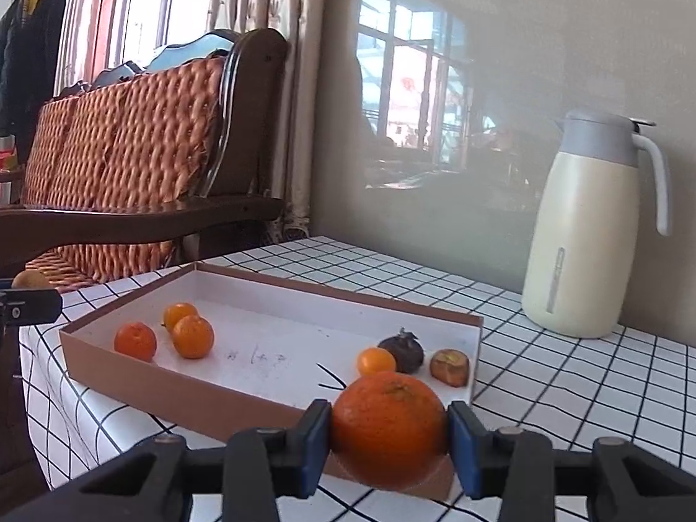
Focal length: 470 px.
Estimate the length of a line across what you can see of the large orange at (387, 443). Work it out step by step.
Actual size ≈ 3.5 cm
Endpoints: (384, 488), (394, 372)
Size in the image = √((394 − 384)² + (488 − 372)²) = 116 px
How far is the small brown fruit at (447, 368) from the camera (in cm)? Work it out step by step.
Actual size ≈ 3.7 cm
Endpoints: (429, 368), (469, 368)
Size in the image = 469 − 429 = 40 px
Distance from the camera = focal length × actual size ÷ size in the image = 470 × 3.7 ÷ 40 = 43.5 cm
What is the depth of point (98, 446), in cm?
29.6
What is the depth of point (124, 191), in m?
0.940
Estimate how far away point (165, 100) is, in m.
0.877
